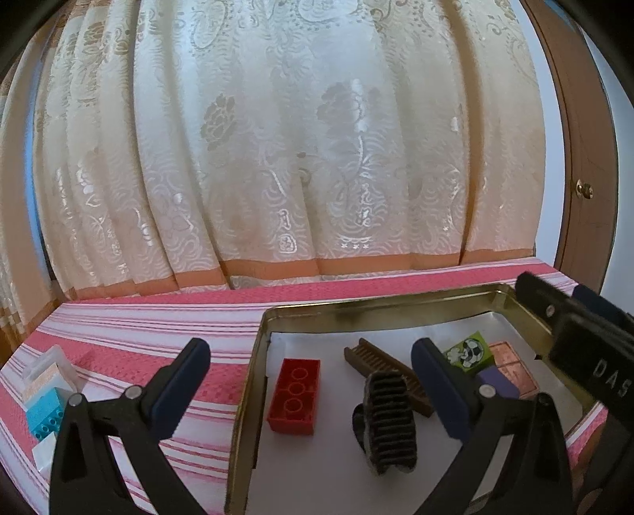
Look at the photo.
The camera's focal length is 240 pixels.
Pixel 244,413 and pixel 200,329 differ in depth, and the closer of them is pixel 244,413.
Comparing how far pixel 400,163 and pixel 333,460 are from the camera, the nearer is pixel 333,460.
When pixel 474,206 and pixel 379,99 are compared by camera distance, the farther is pixel 474,206.
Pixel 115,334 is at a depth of 26.9cm.
